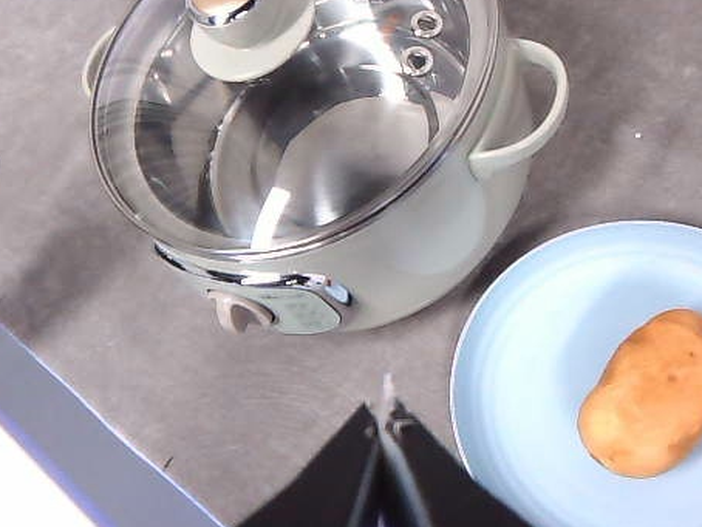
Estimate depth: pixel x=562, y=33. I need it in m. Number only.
0.500
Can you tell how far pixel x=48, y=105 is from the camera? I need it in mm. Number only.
660
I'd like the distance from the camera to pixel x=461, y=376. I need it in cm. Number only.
40.4
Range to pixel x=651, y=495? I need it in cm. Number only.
36.2
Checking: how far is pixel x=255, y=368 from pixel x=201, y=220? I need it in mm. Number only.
111
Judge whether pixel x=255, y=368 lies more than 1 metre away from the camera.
no
